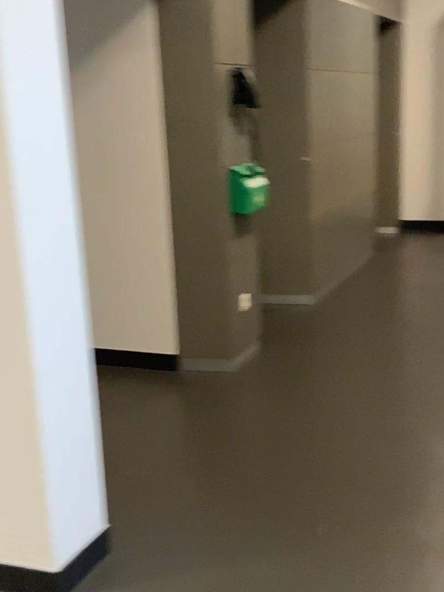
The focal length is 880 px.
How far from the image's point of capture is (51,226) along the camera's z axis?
8.46ft

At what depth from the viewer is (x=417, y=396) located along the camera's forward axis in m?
4.18

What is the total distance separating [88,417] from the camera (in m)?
2.86

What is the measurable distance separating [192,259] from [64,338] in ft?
6.70

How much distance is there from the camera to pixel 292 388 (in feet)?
14.5

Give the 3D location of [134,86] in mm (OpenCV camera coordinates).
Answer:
(-437, -1064, 4557)

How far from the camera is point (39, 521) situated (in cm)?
261

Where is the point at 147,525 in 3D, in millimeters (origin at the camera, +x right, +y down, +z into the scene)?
(-259, 799, 3067)

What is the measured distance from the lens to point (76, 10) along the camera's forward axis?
14.7 ft

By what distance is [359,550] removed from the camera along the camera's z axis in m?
2.80

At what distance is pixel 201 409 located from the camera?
420cm

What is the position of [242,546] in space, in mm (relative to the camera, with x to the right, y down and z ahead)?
(68, 826, 2882)

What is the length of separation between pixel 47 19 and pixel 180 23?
6.56 ft

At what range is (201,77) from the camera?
4.47 metres
